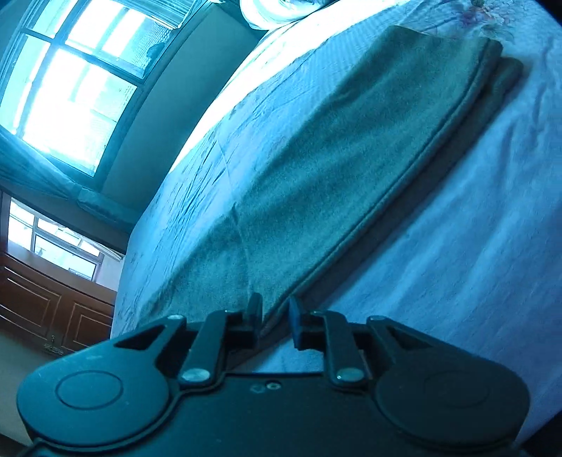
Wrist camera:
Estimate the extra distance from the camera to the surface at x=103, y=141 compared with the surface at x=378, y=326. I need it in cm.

158.5 cm, approximately.

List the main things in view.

folded garment, blue sheet, windows, curtain, brown wooden door, black gripper

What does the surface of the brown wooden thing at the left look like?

It has panels set into the wood.

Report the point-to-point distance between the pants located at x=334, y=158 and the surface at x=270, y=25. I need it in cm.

roughly 95.6 cm

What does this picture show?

A black gripper is in front of a teal garment laid out on a blue sheet, in a room with bright windows and a brown wooden door.

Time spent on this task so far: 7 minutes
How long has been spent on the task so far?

7 minutes

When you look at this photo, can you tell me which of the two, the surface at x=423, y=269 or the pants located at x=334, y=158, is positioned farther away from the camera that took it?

The pants located at x=334, y=158 is further away.

